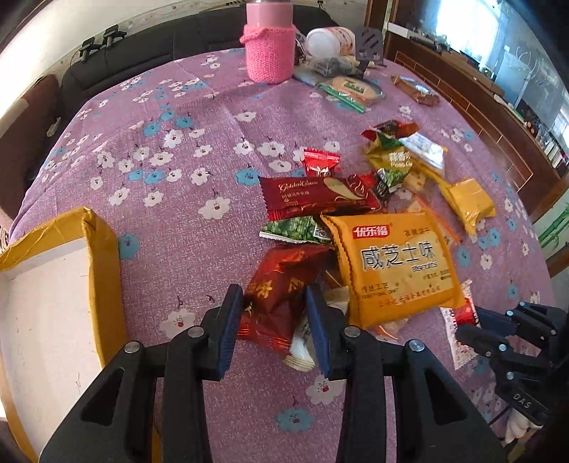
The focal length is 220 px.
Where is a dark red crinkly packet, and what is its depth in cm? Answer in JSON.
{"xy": [280, 289], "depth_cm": 11.5}
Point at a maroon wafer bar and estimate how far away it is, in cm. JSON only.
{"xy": [313, 196], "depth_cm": 13.7}
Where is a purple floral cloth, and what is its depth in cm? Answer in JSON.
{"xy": [177, 118], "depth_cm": 22.0}
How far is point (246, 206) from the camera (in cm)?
17.9
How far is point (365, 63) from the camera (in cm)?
28.7
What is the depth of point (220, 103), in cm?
25.1
